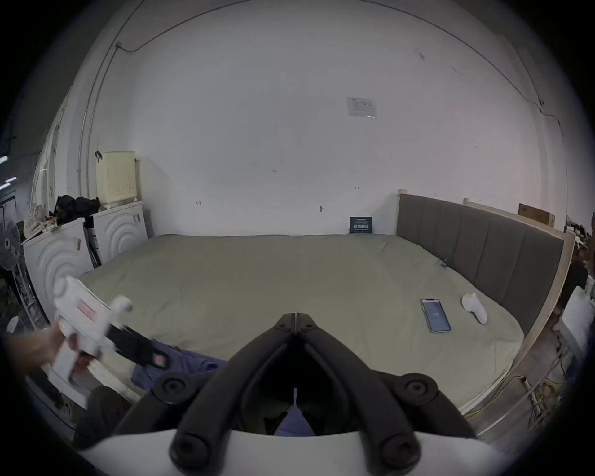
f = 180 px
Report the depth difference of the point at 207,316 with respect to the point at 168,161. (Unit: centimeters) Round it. -73
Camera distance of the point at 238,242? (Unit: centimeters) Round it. 110
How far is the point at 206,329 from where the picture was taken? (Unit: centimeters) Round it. 39
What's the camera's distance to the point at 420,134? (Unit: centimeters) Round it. 103
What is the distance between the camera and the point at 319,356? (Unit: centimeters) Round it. 7
